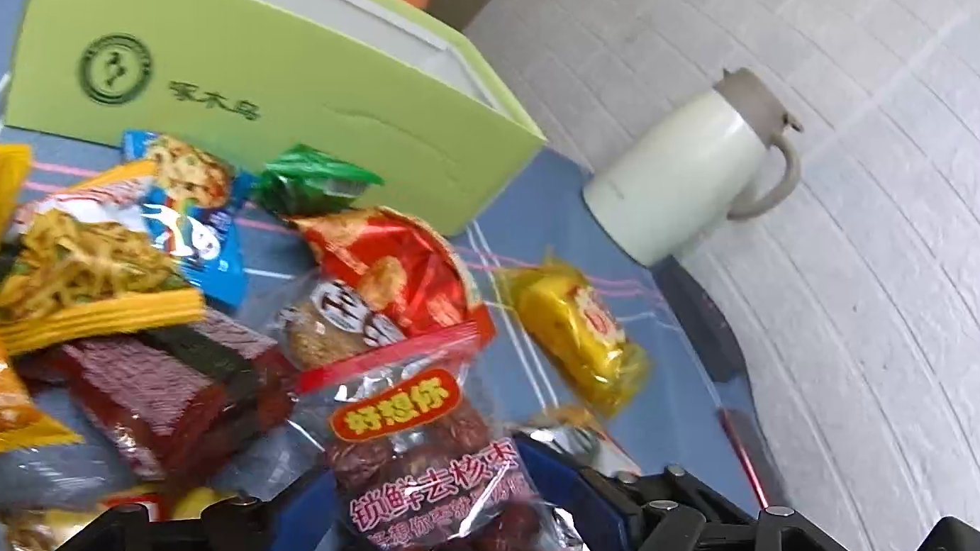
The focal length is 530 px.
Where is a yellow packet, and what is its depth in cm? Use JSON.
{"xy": [583, 328], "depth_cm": 31.1}
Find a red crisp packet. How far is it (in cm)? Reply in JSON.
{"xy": [392, 264], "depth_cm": 22.9}
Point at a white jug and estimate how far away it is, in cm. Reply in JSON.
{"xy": [697, 172], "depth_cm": 51.0}
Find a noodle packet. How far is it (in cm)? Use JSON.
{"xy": [94, 264], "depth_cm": 11.1}
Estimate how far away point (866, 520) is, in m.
0.434
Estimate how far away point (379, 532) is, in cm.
13.1
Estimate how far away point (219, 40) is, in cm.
17.6
